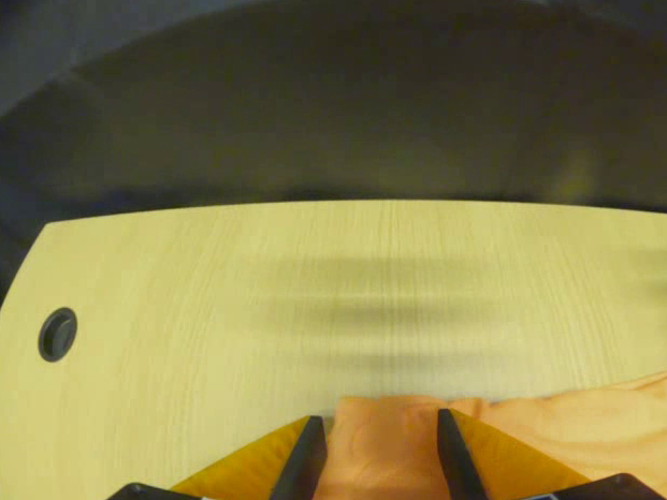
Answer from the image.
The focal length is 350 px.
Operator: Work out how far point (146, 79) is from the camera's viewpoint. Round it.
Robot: Around 18 centimetres
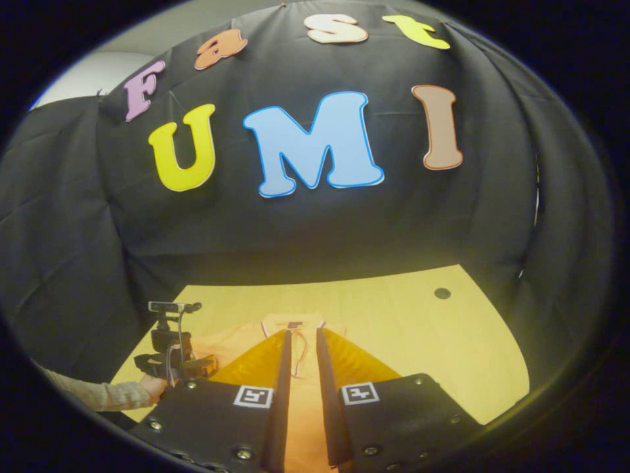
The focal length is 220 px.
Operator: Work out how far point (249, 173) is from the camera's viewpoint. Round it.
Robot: Around 58 centimetres
